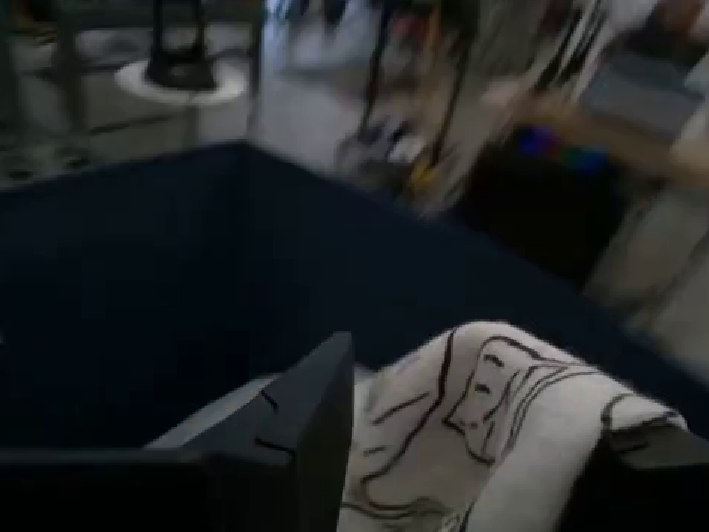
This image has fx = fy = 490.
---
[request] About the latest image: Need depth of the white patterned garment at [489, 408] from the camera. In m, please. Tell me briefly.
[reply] It's 0.096 m away.
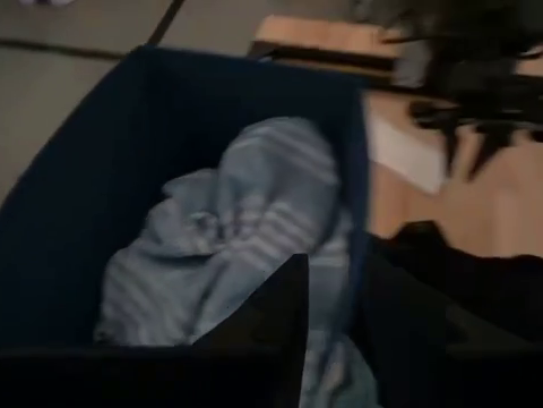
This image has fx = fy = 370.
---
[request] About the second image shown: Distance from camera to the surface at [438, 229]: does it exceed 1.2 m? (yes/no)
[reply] No
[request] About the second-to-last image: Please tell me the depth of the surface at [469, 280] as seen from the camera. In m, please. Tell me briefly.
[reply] Approximately 0.302 m.
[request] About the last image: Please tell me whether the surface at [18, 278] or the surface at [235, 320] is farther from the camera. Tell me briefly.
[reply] Probably the surface at [18, 278].
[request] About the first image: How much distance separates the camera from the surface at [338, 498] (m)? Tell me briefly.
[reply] It's roughly 0.085 m from the lens.
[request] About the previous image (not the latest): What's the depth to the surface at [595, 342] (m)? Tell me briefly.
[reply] Depth: 0.263 m.
